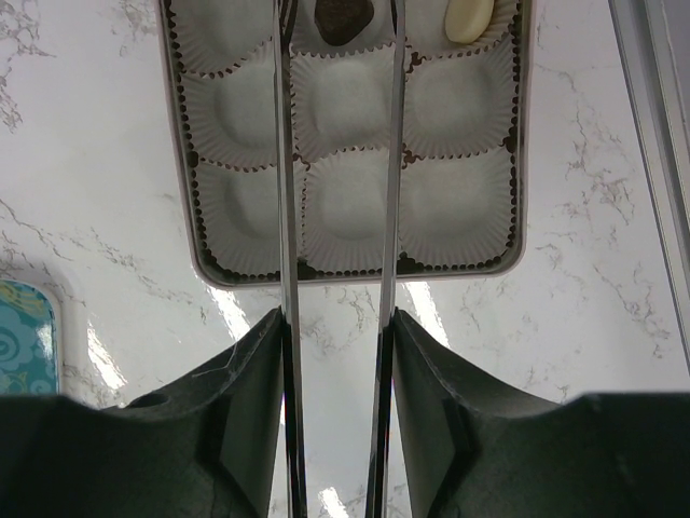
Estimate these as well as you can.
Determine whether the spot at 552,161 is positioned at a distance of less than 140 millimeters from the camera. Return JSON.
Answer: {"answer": false}
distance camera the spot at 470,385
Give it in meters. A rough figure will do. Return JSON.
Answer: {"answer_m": 0.08}
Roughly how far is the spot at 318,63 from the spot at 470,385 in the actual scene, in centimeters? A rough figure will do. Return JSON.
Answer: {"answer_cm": 20}
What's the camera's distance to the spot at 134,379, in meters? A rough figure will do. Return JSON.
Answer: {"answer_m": 0.31}
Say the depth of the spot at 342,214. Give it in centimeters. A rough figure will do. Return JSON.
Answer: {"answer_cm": 27}
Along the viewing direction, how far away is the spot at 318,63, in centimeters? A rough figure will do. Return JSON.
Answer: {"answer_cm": 23}
